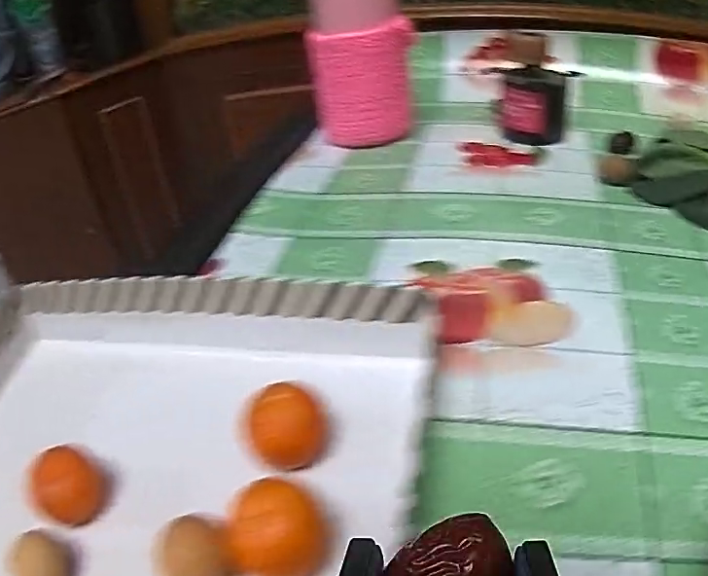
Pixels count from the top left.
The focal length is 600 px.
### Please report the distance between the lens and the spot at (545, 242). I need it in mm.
341 millimeters

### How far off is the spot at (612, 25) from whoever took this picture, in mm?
1073 millimeters

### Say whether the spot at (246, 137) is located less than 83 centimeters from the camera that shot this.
no

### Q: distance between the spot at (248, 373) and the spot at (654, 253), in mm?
238 millimeters

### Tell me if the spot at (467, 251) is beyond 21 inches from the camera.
no

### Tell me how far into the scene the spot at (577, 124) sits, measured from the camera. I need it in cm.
50.6 centimeters

